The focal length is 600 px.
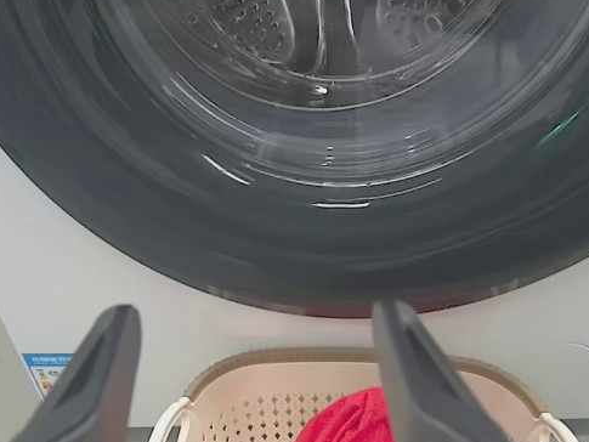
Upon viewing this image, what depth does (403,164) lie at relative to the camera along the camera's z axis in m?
0.396

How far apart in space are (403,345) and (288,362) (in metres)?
0.398

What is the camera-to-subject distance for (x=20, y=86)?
347 millimetres

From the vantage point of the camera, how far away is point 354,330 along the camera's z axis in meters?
0.479

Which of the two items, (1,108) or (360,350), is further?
(360,350)

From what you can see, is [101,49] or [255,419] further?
[255,419]

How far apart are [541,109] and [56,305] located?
0.378 metres

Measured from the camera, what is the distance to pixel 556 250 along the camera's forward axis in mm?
386

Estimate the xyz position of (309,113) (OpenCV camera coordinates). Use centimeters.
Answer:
(1.0, -7.4, 42.2)

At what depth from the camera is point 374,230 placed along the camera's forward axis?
387mm

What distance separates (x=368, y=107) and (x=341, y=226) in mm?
88

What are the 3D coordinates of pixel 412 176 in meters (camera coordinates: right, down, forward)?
(0.075, -0.027, 0.386)

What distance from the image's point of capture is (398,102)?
1.343 feet

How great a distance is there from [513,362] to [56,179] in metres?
0.387

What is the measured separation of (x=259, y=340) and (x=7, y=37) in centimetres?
28.7

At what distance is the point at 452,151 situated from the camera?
387 millimetres

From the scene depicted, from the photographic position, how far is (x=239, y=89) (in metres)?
0.415

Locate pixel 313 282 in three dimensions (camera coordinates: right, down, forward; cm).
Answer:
(1.3, 4.3, 40.4)

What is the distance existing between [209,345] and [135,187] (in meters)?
0.172

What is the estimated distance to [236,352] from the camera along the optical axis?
0.493 m
